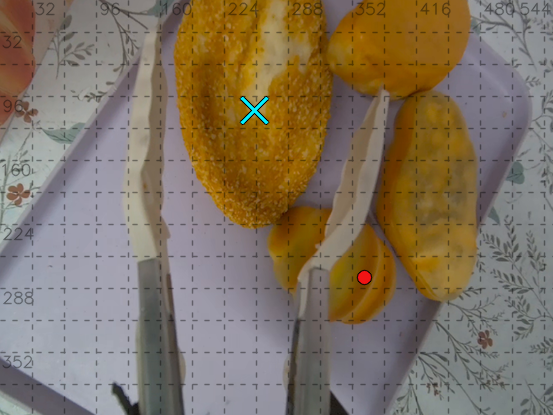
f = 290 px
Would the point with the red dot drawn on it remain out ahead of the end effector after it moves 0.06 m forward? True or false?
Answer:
True.
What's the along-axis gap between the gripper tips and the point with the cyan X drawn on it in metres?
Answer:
0.104
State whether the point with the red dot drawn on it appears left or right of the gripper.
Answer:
right
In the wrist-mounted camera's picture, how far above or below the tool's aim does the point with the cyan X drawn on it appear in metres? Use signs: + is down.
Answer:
-0.078
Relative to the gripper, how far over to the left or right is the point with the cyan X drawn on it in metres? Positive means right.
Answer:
+0.010
